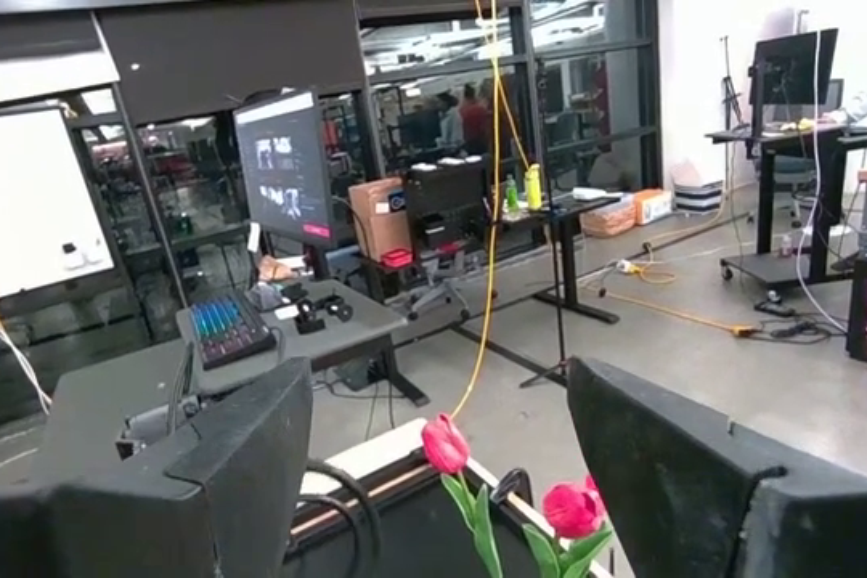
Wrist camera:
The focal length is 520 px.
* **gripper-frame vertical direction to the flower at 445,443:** down
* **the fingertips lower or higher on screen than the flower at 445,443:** higher
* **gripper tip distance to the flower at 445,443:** 351 mm
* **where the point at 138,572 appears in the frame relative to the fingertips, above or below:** below
